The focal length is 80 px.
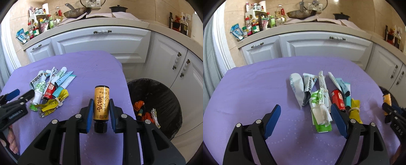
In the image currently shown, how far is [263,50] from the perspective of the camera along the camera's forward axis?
51.2 centimetres

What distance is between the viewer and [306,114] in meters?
0.150

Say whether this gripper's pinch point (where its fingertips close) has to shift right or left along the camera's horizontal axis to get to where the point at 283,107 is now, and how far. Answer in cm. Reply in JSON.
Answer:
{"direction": "left", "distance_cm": 5.0}

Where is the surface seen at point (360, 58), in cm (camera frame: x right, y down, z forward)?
(48.9, -24.4, 53.8)

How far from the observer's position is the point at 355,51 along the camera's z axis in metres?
0.498

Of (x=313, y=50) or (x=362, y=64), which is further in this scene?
(x=362, y=64)

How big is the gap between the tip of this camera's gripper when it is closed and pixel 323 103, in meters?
0.033

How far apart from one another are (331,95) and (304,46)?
1.422 feet

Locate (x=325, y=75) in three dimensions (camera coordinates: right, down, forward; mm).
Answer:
(63, -30, 237)

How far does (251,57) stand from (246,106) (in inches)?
22.60

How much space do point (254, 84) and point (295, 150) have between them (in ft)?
0.773

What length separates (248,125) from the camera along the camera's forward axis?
0.210ft

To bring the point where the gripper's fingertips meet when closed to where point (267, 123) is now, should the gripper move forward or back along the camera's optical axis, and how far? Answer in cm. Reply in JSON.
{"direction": "back", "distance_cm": 6.1}

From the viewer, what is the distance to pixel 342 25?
0.396 metres

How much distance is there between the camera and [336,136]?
11.0 cm

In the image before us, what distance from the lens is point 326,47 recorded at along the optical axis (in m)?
0.487

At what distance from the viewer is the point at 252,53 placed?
51.0 centimetres

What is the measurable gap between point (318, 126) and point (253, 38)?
681 millimetres

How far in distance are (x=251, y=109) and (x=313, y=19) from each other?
2.148 feet

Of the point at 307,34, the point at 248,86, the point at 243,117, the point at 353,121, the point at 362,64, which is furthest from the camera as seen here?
the point at 362,64

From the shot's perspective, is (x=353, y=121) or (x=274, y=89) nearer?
(x=353, y=121)

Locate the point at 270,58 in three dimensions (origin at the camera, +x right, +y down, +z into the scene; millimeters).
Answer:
(-290, -219, 567)

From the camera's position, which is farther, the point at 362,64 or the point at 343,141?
the point at 362,64

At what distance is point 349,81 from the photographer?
0.696 feet

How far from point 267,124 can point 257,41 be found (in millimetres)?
632

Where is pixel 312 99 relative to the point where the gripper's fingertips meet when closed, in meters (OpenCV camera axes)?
(0.014, -0.008, 0.020)

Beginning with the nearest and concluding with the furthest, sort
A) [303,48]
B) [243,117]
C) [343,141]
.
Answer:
[343,141] < [243,117] < [303,48]
